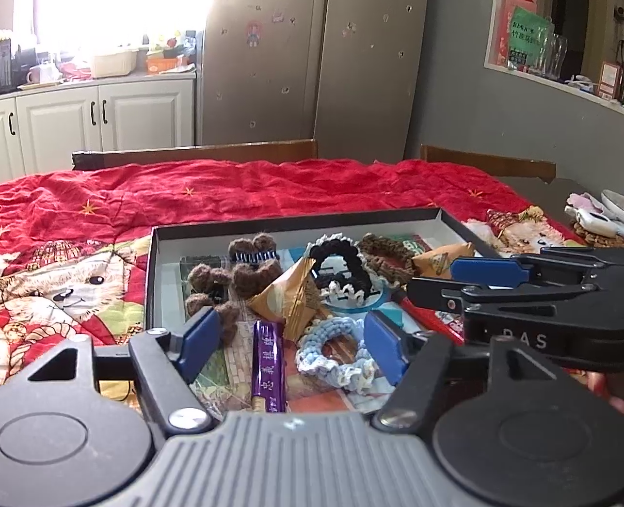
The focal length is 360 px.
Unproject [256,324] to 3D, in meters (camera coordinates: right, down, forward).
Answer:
(-0.039, 0.052, 0.253)

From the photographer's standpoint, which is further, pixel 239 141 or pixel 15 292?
pixel 239 141

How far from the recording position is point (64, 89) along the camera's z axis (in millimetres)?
1225

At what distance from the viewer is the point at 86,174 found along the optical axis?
0.455 meters

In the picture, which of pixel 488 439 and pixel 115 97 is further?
pixel 115 97

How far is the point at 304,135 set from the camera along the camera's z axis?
55.07 inches

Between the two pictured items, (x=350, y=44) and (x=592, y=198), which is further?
(x=350, y=44)

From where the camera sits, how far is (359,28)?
1212 millimetres

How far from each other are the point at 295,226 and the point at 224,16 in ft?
3.571

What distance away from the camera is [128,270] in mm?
310

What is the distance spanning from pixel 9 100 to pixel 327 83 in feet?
4.874

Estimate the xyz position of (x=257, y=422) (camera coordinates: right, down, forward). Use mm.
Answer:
(-10, 31, 60)

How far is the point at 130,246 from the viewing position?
340mm

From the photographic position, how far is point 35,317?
0.766ft

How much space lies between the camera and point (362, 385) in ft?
0.727

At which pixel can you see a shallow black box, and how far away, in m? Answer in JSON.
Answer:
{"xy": [299, 222], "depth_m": 0.353}

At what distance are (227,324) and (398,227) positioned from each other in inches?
9.48

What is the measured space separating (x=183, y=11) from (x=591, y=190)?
2.047 m
